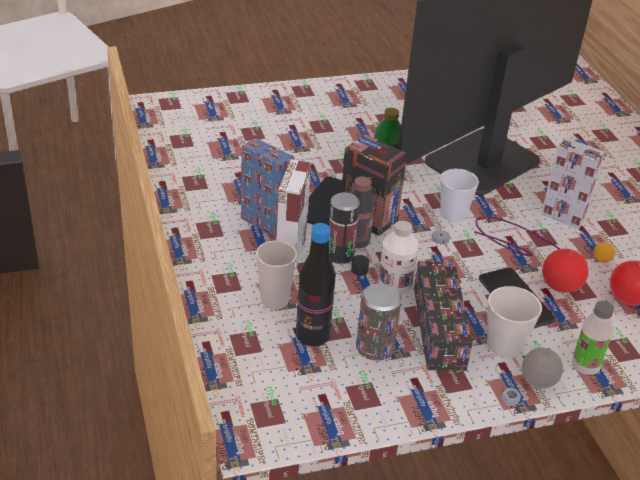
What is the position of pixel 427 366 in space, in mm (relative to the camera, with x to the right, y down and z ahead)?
(179, 211, 1623)

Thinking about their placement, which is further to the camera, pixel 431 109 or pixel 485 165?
pixel 485 165

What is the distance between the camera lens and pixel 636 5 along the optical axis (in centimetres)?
227.9

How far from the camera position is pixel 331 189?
78.73 inches

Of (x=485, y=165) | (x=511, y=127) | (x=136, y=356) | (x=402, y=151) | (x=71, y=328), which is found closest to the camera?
(x=402, y=151)

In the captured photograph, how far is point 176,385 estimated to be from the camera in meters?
1.615

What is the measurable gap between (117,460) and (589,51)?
5.343 ft

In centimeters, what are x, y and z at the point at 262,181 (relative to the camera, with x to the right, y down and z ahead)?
(-10.8, -10.9, 182.3)

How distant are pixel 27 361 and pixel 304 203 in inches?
55.37

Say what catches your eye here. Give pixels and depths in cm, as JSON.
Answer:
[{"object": "box", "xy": [294, 205], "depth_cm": 171.6}, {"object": "cup", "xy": [456, 193], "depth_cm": 189.6}]

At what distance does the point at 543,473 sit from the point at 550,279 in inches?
40.92

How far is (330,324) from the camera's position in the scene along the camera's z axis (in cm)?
164.9

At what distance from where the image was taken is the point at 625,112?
2.329 m

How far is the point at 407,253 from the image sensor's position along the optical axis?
5.630ft

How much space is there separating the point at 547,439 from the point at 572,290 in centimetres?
107.2

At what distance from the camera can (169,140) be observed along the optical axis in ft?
6.956

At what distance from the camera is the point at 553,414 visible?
1571 mm

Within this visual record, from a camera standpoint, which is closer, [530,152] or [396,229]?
[396,229]
